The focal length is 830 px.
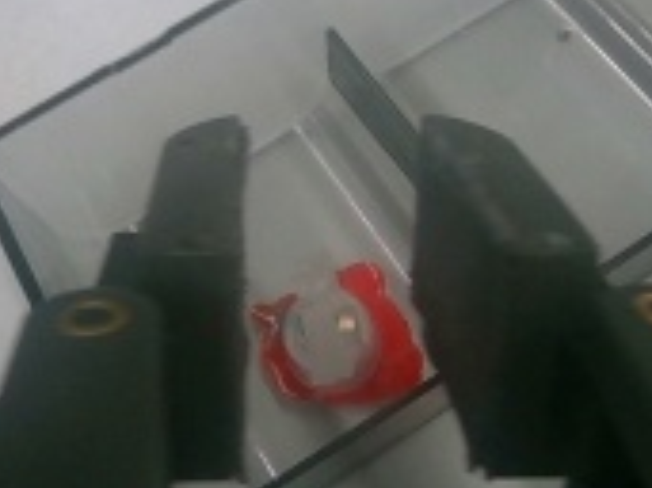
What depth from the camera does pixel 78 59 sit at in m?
0.176

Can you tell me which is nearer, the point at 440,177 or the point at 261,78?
the point at 440,177

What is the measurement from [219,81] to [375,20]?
32mm

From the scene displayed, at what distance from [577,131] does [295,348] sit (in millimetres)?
67

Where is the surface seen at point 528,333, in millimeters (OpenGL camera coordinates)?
(18, -8, -76)

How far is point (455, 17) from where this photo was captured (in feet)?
0.538

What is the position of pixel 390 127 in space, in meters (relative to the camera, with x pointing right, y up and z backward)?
(0.011, 0.021, -0.147)

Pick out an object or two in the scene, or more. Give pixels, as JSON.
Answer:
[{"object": "clear box", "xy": [97, 120]}]

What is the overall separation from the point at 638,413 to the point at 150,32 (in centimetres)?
14.1

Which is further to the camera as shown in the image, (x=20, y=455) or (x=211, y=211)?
(x=211, y=211)

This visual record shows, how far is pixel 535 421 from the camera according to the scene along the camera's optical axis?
3.12 inches

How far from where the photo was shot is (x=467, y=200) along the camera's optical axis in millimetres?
84

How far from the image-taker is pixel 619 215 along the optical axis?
152 millimetres

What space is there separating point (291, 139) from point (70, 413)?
10.7 centimetres

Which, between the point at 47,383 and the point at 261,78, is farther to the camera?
the point at 261,78

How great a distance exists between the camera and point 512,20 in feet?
0.552

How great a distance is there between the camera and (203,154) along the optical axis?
96mm

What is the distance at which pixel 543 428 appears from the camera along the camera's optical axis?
0.260 feet
